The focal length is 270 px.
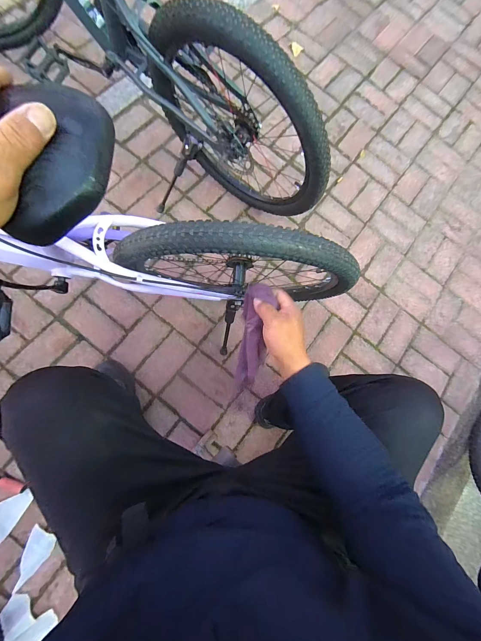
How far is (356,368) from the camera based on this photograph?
3.044ft

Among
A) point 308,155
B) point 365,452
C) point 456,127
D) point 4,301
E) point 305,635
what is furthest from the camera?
point 456,127

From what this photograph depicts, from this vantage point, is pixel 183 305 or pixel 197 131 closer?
pixel 197 131

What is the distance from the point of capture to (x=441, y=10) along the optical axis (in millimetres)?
1278

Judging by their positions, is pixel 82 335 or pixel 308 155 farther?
pixel 82 335

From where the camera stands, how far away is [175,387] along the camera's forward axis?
86.1 cm

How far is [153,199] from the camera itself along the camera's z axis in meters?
0.991

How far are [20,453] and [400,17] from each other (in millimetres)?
2089

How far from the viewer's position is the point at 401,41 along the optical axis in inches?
48.89

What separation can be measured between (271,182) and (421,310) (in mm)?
757

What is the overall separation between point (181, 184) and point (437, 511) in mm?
1444

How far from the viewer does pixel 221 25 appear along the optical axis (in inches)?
19.70

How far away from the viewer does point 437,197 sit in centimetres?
110.4

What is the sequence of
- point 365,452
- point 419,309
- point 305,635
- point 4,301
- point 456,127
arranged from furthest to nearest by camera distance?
point 456,127, point 419,309, point 4,301, point 365,452, point 305,635

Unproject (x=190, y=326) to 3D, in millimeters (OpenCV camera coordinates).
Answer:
(-164, 22, 910)

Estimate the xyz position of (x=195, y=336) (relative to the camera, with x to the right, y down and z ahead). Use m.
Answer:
(-0.145, 0.054, 0.904)

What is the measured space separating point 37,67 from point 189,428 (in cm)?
106.5

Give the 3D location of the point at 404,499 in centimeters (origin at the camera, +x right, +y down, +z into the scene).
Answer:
(19.8, 21.7, 30.8)

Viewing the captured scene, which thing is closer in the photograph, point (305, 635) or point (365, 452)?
point (305, 635)

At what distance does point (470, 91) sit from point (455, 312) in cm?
103.9

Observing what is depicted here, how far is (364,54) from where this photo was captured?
121.2cm

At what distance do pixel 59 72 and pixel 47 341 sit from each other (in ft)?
2.438

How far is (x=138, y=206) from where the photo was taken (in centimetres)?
98.2
